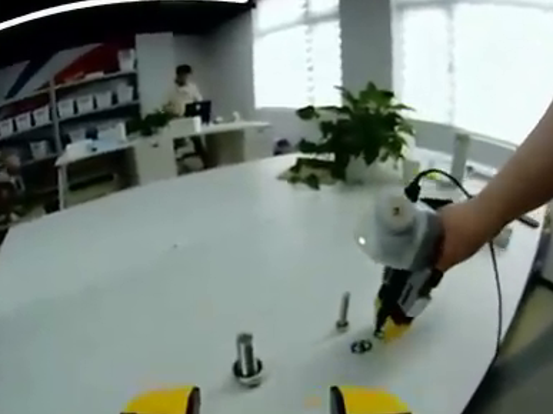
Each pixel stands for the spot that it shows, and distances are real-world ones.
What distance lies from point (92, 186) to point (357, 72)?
3776mm

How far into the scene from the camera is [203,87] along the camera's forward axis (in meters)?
5.333

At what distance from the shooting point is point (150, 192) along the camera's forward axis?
40.08 inches

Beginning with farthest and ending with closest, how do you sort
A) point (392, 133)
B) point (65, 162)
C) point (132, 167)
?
point (132, 167), point (65, 162), point (392, 133)

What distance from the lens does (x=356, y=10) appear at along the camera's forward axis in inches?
99.43

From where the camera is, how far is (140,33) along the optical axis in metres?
4.511

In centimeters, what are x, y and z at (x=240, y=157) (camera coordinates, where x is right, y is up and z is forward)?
(-40.3, 57.2, 344.5)

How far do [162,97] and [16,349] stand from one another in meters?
5.331

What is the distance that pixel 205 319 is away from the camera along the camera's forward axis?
0.403m

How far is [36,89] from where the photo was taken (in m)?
3.673

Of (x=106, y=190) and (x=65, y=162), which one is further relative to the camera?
(x=106, y=190)

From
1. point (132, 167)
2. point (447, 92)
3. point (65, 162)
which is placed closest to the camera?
point (447, 92)

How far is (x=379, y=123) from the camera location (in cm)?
93.9

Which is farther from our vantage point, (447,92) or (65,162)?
(65,162)

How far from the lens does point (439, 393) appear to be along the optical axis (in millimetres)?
264

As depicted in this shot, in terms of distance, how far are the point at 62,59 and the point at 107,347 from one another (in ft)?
18.661

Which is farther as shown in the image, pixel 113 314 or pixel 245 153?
pixel 245 153

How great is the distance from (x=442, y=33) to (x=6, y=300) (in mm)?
3047

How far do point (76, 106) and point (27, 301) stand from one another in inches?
196.65

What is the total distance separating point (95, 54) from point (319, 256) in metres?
5.625

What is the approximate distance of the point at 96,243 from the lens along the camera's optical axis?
64.3 centimetres

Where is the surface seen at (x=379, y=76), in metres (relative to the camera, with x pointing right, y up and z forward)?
(0.966, 1.261, 2.568)

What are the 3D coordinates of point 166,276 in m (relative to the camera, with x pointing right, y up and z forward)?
(-0.198, -0.121, 0.510)
